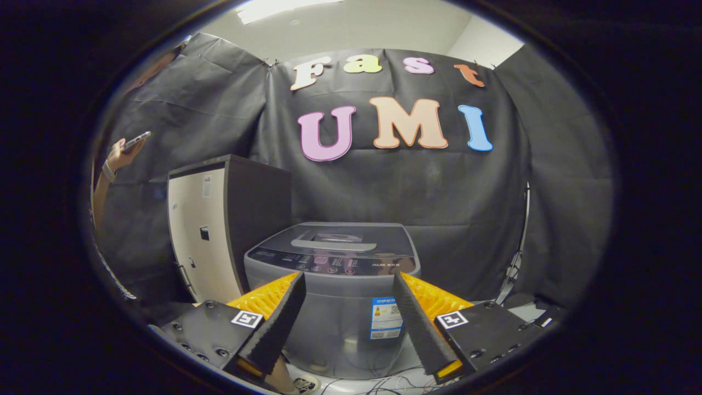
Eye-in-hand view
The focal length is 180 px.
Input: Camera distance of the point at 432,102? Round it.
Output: 64 centimeters
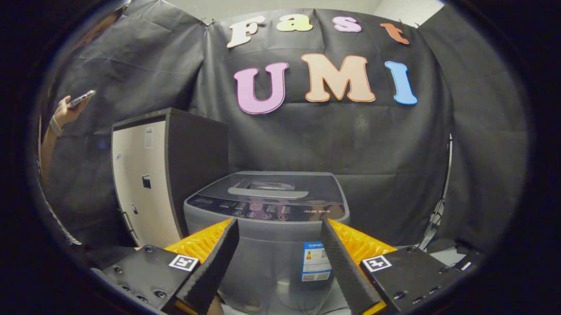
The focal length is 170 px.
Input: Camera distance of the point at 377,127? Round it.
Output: 63 centimeters
